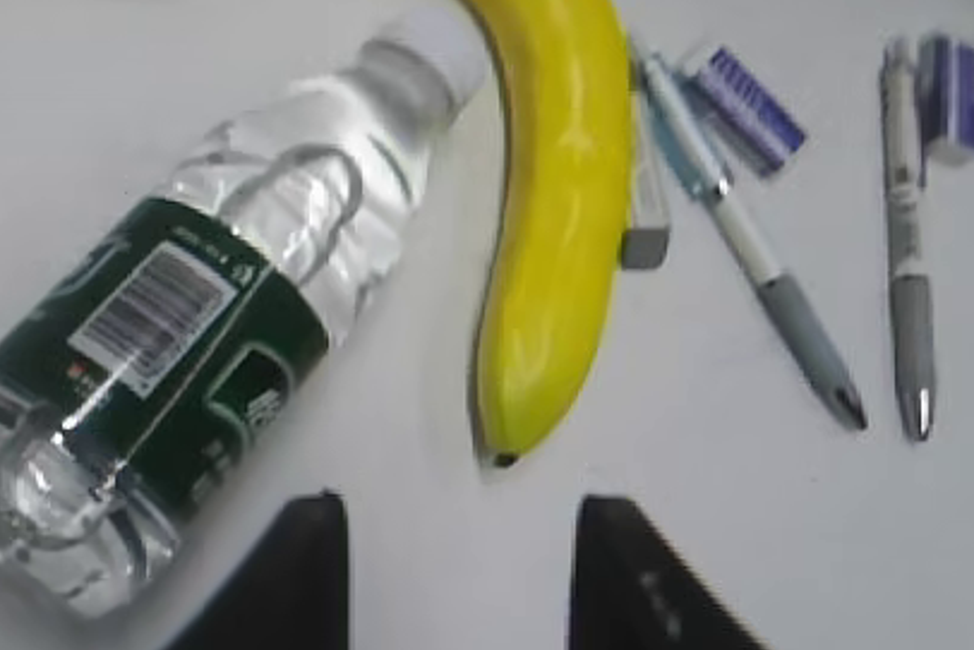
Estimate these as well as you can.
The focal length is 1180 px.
Operator: If a robot told to pick up whichever of the eraser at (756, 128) or the white cap at (437, 34) is on the right grabbed the wrong one, which did it grab?
Robot: the white cap
Operator: If your gaze crosses the photo side to side and lands on the white cap at (437, 34) later than the eraser, which edge is it heading toward, right or left?
Robot: left
Operator: Suppose the white cap at (437, 34) and the bottle at (89, 435) were aligned directly in front of the lens, one behind the other. Which would hide the other, the bottle at (89, 435) or the white cap at (437, 34)?
Robot: the bottle
Operator: For the bottle at (89, 435) and the eraser to be equally far from the camera by moving only the bottle at (89, 435), should the bottle at (89, 435) go toward the camera or away from the camera?
Robot: away from the camera
Operator: After turning the picture upside down, would the bottle at (89, 435) end up nearer the top edge than the eraser?
Robot: yes
